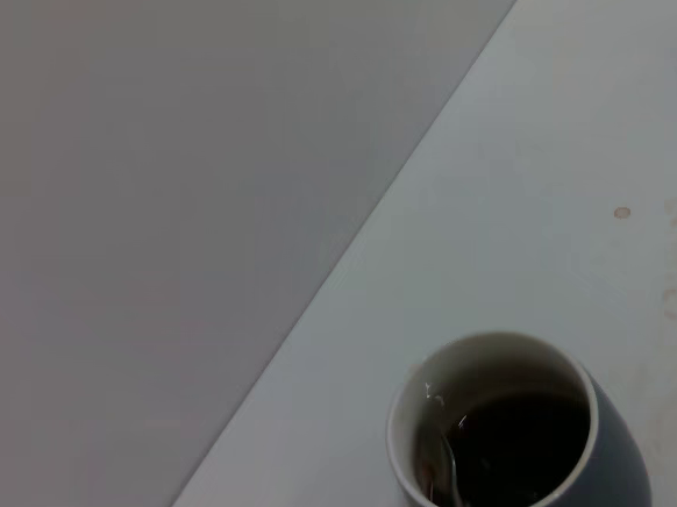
Q1. Distance from the liquid at (x=520, y=452) to the point at (x=134, y=213)?
[A] 573 mm
[B] 218 mm
[C] 134 mm
[D] 354 mm
A1. B

Q2. I want to know how far the point at (x=493, y=18) is from the point at (x=305, y=78).
[A] 105 mm
[B] 72 mm
[C] 223 mm
[D] 153 mm
A2. C

Q3. Would you say the liquid at (x=520, y=452) sits under 140 mm away from the camera?
[A] No
[B] Yes
A3. A

Q4. Which is nearer in depth, the point at (x=336, y=194) or the point at (x=651, y=209)?
[A] the point at (x=651, y=209)
[B] the point at (x=336, y=194)
A4. A

